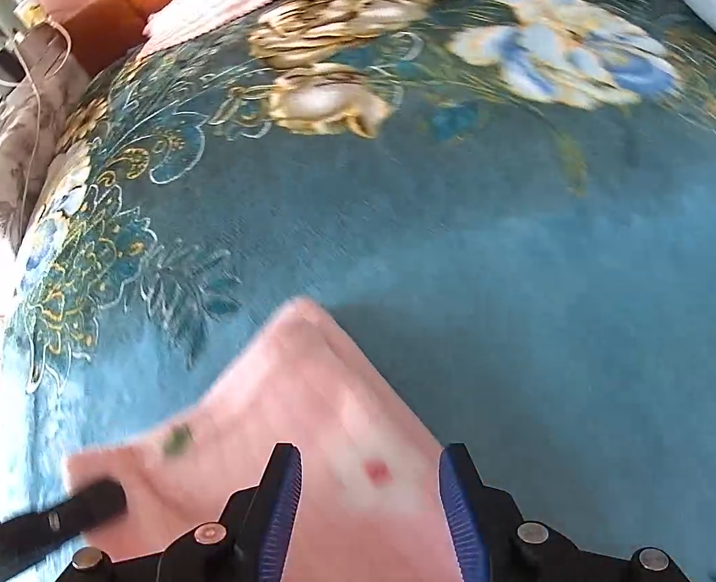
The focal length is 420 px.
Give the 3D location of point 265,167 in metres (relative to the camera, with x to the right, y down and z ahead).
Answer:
(-0.064, -0.087, 0.281)

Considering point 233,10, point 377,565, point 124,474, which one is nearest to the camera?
point 377,565

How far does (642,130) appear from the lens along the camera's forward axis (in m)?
0.221

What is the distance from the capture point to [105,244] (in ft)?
0.951

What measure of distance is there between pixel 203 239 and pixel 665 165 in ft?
0.990

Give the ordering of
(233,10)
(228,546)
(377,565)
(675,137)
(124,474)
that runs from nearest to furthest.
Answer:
(228,546) < (377,565) < (124,474) < (675,137) < (233,10)

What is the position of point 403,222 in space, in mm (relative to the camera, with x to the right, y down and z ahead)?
(25, -38, 227)

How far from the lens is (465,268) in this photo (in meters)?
0.204

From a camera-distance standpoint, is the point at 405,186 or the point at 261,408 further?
the point at 405,186

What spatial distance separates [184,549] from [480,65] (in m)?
0.342

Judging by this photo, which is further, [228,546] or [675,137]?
[675,137]

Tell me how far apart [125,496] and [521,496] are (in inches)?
7.00

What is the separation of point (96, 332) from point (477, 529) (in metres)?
0.271

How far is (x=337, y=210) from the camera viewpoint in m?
0.243

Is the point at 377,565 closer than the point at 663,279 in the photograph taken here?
Yes

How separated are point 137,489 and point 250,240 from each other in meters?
0.155

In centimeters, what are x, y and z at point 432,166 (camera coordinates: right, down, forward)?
(4.4, -7.6, 24.3)

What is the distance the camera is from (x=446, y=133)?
255 millimetres

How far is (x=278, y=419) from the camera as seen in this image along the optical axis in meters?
0.173

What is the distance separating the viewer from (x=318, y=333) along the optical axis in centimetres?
18.8

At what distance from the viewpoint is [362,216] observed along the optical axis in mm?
236

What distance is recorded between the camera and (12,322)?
0.292 metres

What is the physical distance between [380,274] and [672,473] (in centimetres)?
17.3
